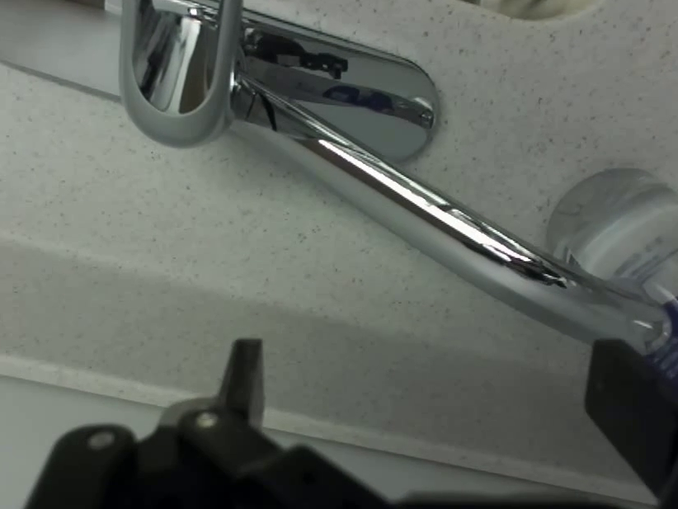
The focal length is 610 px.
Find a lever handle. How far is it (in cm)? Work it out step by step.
Position in the image: (180, 120)
Opposite edges: (119, 61), (234, 66)
Size in the image = sqrt((234 - 119)^2 + (66 - 61)^2) = 115 px
Actual size: about 4.0 cm
Distance = focal length * actual size / size in the image = 610 * 4.0 / 115 = 21.2 cm
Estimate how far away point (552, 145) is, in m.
0.342
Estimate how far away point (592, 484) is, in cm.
35.0
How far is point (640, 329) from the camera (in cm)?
23.4
